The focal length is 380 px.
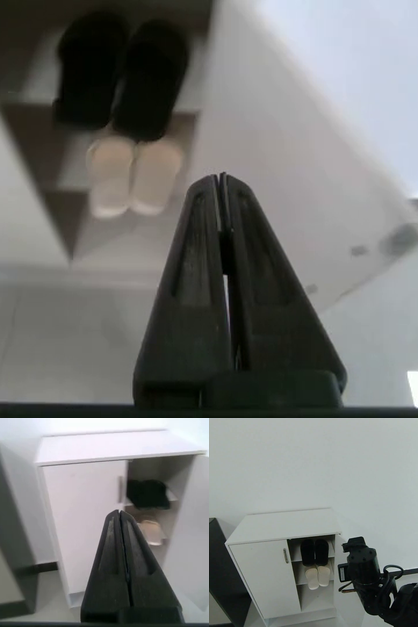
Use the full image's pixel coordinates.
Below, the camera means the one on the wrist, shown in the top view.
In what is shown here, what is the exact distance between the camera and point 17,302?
901 millimetres

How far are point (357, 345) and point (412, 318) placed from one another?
17.2 centimetres

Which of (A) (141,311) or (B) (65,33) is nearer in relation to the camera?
(B) (65,33)

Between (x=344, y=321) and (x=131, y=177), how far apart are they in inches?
25.14

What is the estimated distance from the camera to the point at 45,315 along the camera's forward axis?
897 millimetres

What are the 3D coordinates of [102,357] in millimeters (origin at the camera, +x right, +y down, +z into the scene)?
(-248, 344, 871)

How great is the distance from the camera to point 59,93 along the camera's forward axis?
0.520 m

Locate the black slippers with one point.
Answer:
(148, 84)

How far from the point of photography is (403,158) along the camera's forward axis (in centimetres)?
93.6

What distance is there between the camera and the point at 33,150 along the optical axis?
71.9 centimetres

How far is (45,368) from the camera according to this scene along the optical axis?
854mm

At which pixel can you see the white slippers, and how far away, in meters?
(130,174), 0.735 meters

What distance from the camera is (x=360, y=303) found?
0.986 meters

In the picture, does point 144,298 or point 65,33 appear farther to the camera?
point 144,298

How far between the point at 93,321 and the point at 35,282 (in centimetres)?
17.5

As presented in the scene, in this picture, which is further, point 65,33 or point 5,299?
point 5,299

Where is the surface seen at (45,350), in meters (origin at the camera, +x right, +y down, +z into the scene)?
(-0.382, 0.330, 0.869)

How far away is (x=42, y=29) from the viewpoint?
55.9cm

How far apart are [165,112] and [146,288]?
0.519 metres
